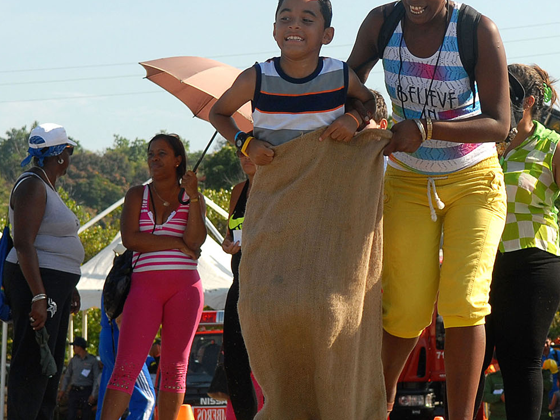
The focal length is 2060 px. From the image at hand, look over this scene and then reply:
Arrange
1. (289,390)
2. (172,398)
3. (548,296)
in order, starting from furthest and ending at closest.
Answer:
1. (172,398)
2. (548,296)
3. (289,390)

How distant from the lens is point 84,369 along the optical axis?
33995 millimetres

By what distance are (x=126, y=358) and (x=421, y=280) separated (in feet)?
10.8

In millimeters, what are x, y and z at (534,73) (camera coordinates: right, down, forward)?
(1429, -767, 11575)

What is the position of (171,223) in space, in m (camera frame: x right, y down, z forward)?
(-0.68, 0.09, 12.80)

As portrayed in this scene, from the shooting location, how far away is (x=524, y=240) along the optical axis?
10.6m

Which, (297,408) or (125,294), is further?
(125,294)

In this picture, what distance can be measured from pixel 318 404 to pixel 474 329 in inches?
37.4

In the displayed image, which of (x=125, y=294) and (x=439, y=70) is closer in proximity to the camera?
(x=439, y=70)

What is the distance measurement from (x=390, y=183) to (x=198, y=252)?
11.1 feet

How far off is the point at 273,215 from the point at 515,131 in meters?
2.56

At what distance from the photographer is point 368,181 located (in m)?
8.79

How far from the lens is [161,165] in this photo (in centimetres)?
1317

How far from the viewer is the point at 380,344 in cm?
887

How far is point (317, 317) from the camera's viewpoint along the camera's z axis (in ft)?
27.0

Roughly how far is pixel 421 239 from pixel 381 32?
103 cm

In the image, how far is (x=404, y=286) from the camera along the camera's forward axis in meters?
9.21

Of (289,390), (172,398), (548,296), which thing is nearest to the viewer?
(289,390)

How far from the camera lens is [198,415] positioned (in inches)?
1043

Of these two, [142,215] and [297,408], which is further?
[142,215]

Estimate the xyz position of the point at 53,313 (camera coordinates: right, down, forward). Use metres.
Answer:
(-1.38, 0.62, 12.52)

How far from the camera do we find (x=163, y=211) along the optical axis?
13.0 metres

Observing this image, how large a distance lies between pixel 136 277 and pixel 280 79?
12.9ft
